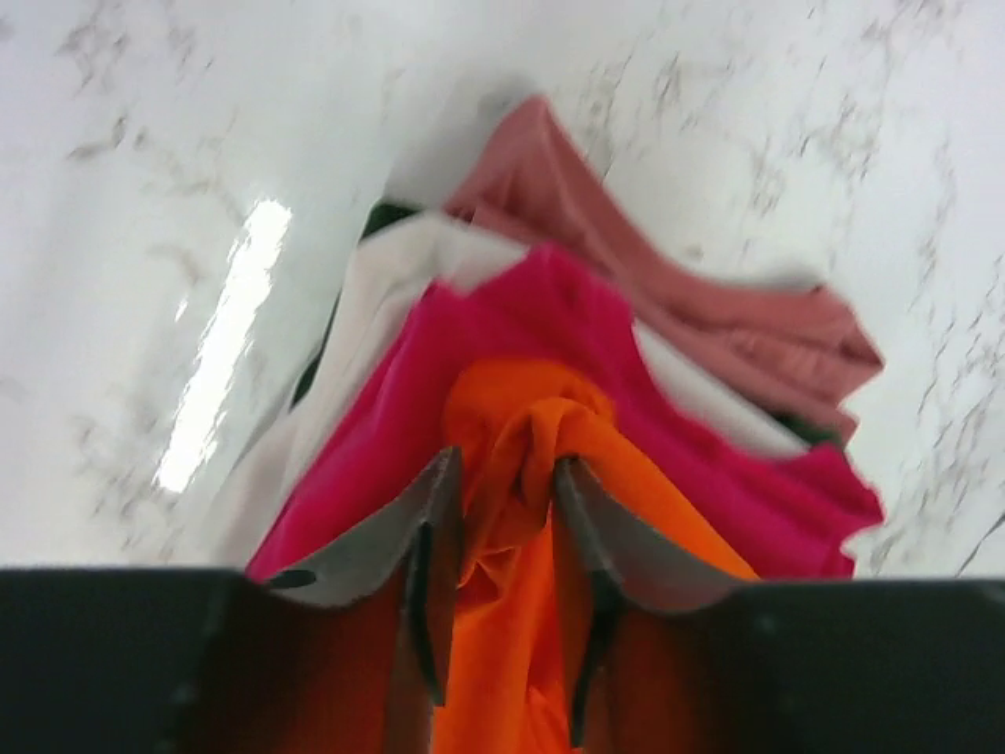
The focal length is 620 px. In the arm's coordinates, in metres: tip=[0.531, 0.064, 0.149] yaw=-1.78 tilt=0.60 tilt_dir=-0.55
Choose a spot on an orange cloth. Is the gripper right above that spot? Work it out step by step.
Orange cloth: at (518, 415)
Where the gripper would land: (504, 456)
Gap right in the picture ≈ 0.002 m
Gap up in the picture ≈ 0.013 m
Picture right, in the arm's axes = (cos(yaw), sin(yaw)) = (cos(-1.78), sin(-1.78)) = (-0.208, -0.978)
Picture up, in the arm's axes = (-sin(yaw), cos(yaw)) = (0.978, -0.208)
Move = gap right · picture right + gap up · picture up = 0.002 · (-0.208, -0.978) + 0.013 · (0.978, -0.208) = (0.012, -0.005) m
New position = tip + move = (0.531, 0.064) + (0.012, -0.005) = (0.543, 0.059) m
Distance to move = √(0.012² + (-0.005)²) = 0.013 m
Lined up (within 0.02 m)? 0.013 < 0.02, so yes
